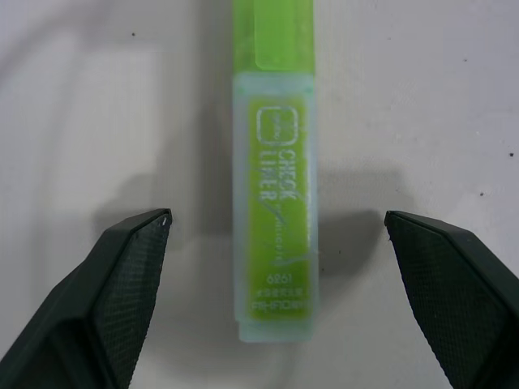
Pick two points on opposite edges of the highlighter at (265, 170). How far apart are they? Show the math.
Real size ≈ 2.1 cm
Opposite edges: (233, 171), (316, 170)
Apparent size = √((316 − 233)² + (171 − 170)²) = 83 px
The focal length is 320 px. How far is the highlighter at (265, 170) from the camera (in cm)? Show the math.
Distance = focal length × real size ÷ apparent size = 320 × 2.1 ÷ 83 = 8.1 cm
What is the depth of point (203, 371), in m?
0.100
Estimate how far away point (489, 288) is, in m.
0.061
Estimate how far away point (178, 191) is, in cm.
10.4
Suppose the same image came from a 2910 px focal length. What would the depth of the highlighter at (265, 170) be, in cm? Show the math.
Distance = focal length × real size ÷ apparent size = 2910 × 2.1 ÷ 83 = 73.6 cm
